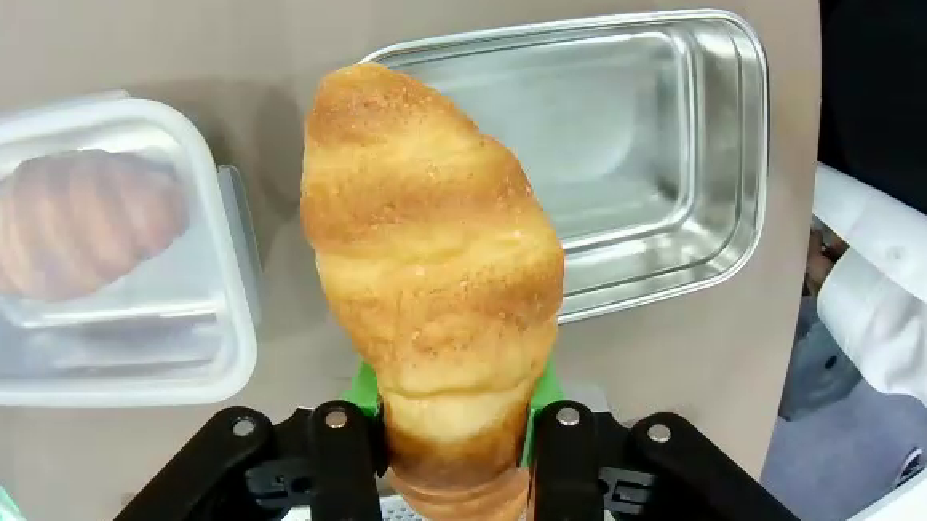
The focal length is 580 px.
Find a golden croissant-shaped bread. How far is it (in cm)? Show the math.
Location: (430, 232)
Opposite edges: (348, 329), (561, 251)
Span in the image = √((561 - 348)² + (329 - 251)²) = 227 px
True span ≈ 4.5 cm
Distance from the camera = focal length · true span / span in the image = 580 · 4.5 / 227 = 11.5 cm
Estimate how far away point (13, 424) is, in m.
0.283
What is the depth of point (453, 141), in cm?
11.0
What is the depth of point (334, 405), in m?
0.104
